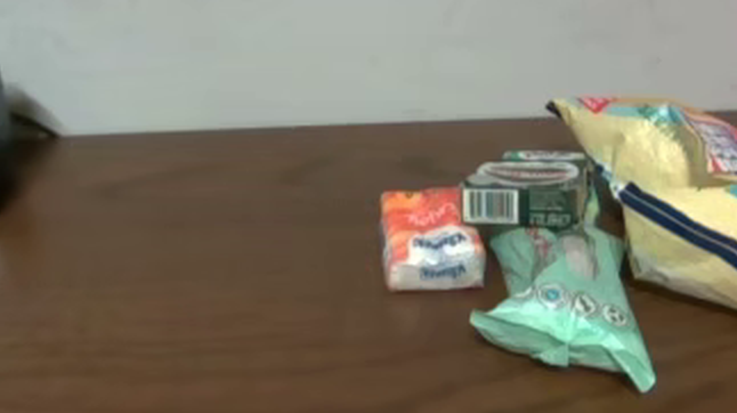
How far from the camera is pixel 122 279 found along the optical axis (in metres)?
0.42

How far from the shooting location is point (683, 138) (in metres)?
0.43

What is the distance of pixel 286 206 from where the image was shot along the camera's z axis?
500mm

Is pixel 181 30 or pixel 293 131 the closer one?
pixel 181 30

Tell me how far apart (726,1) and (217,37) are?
15.46 inches

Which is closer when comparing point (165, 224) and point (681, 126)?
point (681, 126)

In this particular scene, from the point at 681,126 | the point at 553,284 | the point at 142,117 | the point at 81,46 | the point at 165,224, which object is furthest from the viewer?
the point at 142,117

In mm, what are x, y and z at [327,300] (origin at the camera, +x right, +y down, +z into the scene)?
(-24, 52, 409)

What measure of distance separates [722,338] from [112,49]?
45.3cm

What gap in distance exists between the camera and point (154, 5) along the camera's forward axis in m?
0.55

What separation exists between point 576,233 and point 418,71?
0.813 ft

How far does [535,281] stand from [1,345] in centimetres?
27.4

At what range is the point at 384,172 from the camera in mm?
547

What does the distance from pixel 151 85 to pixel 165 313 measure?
0.817 ft

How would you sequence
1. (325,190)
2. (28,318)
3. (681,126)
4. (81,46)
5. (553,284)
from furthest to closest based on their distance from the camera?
(81,46) → (325,190) → (681,126) → (28,318) → (553,284)

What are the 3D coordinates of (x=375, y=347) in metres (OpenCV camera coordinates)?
(0.003, 0.072, 0.375)

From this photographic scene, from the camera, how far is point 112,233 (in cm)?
46.6

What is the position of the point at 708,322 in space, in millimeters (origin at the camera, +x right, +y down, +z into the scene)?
(174, 61, 401)

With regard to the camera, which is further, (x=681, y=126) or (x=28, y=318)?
(x=681, y=126)

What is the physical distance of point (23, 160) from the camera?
1.835 ft

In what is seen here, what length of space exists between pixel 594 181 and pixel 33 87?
0.42 metres

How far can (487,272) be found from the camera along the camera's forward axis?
0.43 meters

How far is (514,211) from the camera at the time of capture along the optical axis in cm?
41.0
